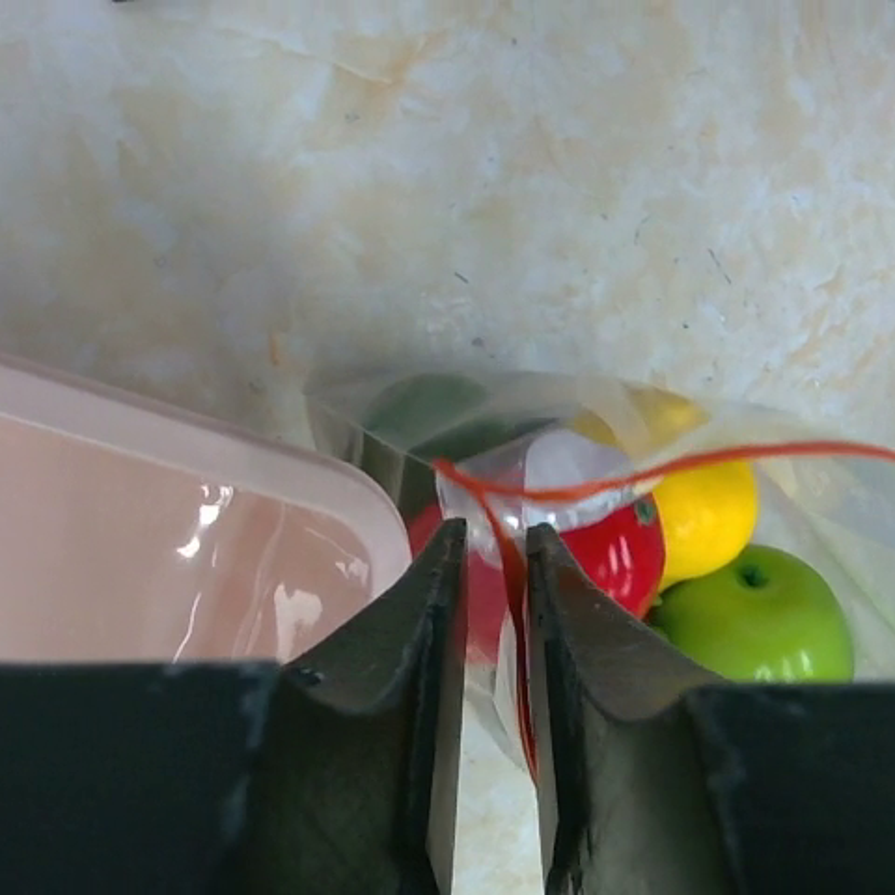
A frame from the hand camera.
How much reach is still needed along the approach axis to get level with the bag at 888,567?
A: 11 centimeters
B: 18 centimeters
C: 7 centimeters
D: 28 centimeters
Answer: B
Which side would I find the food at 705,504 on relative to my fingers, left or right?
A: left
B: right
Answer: B
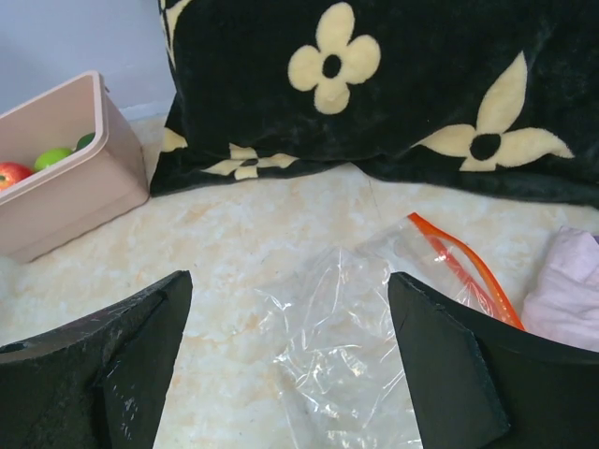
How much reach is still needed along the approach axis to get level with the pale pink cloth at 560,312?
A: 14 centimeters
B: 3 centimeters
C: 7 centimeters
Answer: C
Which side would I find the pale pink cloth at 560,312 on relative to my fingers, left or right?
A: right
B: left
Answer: A
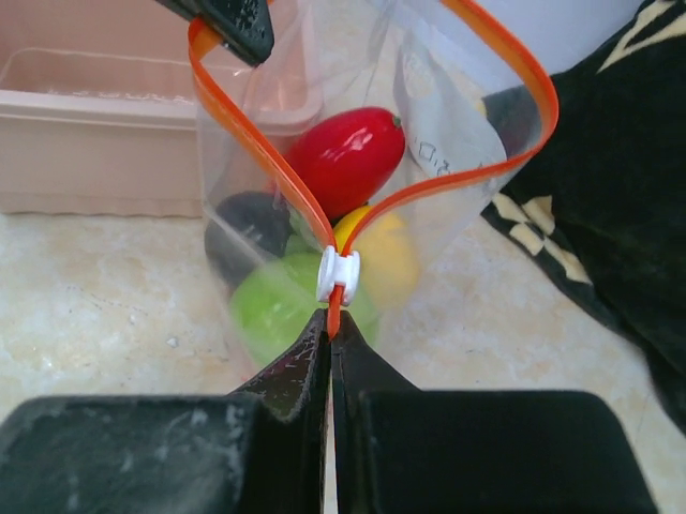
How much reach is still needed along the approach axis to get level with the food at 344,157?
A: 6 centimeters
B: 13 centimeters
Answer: B
